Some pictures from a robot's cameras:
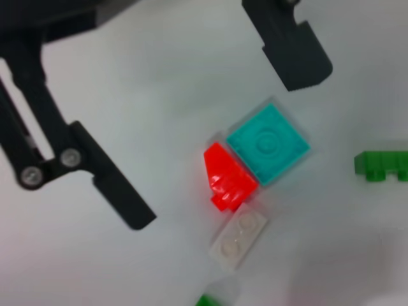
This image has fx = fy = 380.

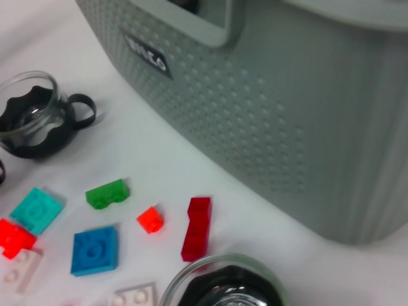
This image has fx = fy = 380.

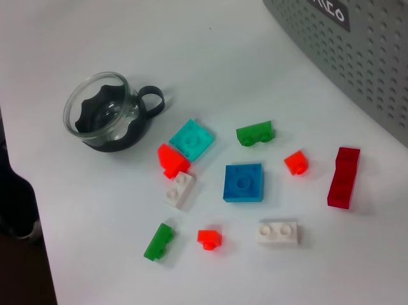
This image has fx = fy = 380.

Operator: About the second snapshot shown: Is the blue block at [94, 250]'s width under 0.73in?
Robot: no
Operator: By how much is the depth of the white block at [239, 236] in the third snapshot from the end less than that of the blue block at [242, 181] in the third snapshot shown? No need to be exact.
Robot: 5in
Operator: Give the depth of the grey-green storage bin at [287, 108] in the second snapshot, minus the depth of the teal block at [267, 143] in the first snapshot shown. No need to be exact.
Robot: -1in
